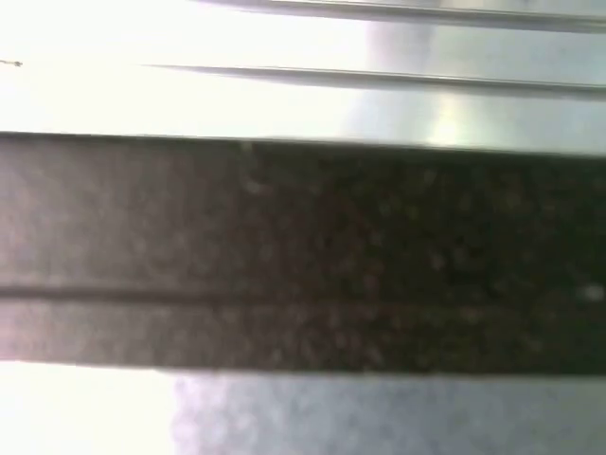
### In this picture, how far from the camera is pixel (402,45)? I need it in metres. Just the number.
0.20

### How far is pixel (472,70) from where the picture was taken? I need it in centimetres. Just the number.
20

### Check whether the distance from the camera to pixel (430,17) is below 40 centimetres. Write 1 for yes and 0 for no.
1

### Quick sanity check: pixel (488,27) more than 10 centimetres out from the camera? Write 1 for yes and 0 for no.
1

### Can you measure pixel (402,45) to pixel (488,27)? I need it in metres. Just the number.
0.05

